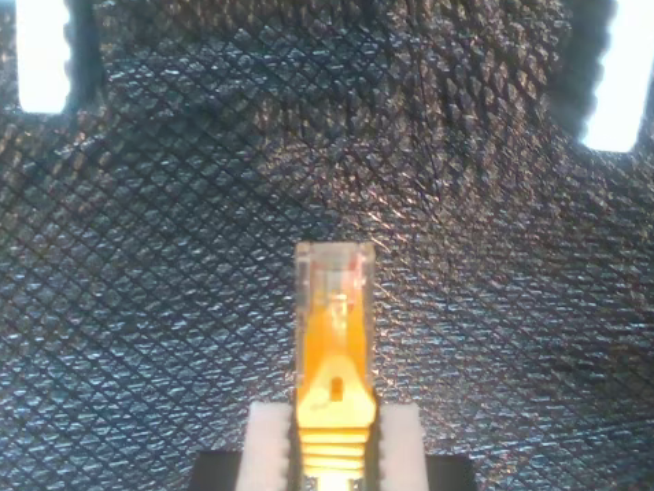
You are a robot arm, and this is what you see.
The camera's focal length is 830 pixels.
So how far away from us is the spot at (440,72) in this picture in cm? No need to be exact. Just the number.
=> 43
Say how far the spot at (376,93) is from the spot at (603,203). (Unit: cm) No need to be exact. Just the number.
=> 13
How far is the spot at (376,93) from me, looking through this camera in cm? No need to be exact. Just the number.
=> 43
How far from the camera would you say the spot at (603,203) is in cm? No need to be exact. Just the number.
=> 44
